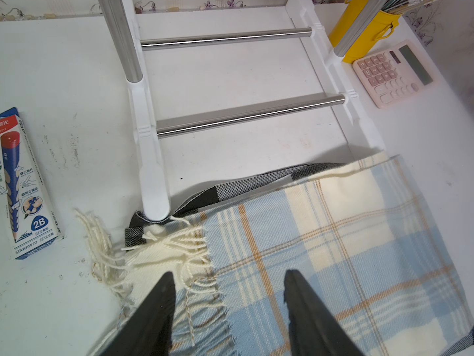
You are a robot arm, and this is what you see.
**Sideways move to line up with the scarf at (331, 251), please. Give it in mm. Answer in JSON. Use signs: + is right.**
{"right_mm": 142}

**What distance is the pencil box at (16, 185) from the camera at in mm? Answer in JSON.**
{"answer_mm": 284}

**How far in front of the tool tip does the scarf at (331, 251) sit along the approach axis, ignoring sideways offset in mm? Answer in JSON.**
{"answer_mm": 165}

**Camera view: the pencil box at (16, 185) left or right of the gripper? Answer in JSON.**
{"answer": "left"}

